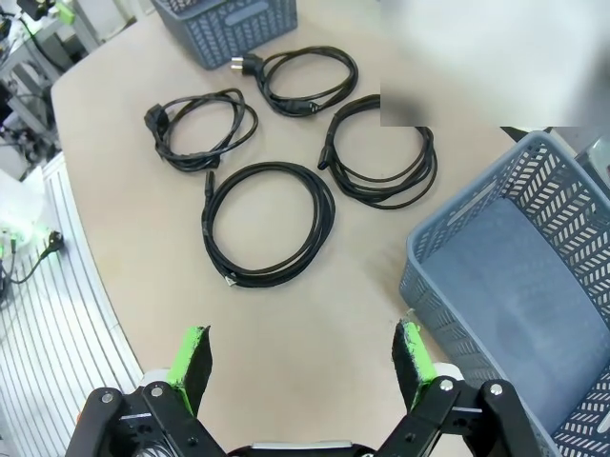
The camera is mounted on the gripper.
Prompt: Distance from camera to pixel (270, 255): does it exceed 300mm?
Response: Yep

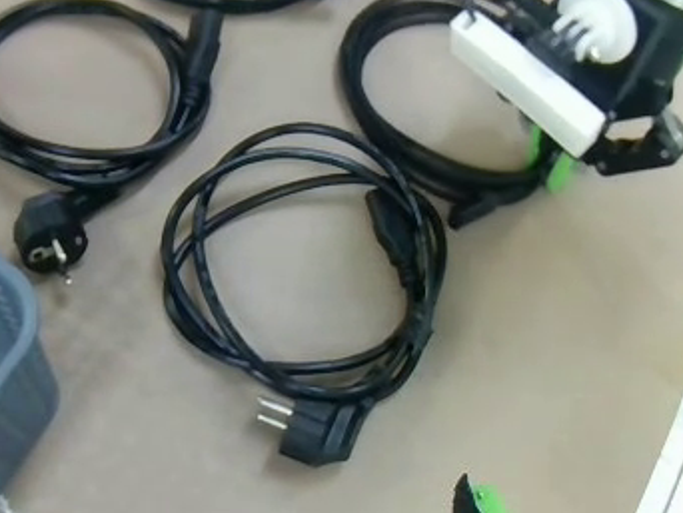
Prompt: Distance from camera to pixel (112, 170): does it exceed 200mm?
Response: Yep

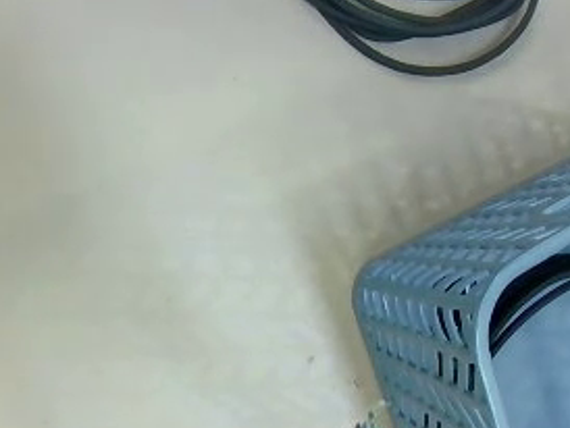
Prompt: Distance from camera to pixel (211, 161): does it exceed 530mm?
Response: Nope

